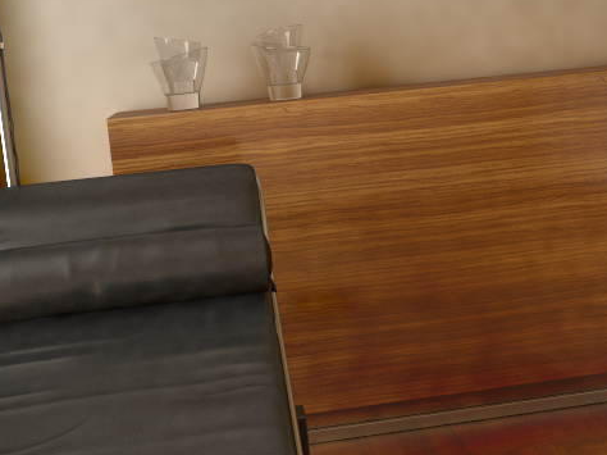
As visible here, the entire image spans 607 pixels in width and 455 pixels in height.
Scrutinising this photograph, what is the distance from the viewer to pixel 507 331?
2.99 m

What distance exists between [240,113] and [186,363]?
928mm

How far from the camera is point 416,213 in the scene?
115 inches

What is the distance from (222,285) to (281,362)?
183 millimetres

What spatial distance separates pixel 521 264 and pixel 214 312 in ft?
3.57

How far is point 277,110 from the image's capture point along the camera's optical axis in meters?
2.85

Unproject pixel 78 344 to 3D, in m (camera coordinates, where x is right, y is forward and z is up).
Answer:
(-0.41, 2.12, -0.21)

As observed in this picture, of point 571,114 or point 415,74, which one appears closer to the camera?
point 571,114

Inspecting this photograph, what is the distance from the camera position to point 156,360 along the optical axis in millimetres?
2084

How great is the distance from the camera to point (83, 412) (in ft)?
6.55

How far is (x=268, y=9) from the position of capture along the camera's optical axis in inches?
128

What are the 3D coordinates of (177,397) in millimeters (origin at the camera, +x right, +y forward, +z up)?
(-220, 2013, -299)

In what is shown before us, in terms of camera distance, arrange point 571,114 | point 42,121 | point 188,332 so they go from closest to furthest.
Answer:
point 188,332, point 571,114, point 42,121

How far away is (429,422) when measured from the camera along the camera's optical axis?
3.01m

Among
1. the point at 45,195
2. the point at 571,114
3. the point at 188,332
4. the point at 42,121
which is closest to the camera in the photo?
the point at 188,332

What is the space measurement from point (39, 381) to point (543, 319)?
1.45 m

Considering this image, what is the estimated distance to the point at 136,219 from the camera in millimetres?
2253

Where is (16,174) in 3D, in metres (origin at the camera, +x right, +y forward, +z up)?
(-0.63, 2.55, 0.12)

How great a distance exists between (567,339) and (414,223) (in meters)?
0.53

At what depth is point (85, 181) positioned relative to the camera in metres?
2.35

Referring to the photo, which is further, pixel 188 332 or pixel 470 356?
pixel 470 356

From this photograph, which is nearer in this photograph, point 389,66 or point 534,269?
point 534,269

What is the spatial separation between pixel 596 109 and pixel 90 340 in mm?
1498
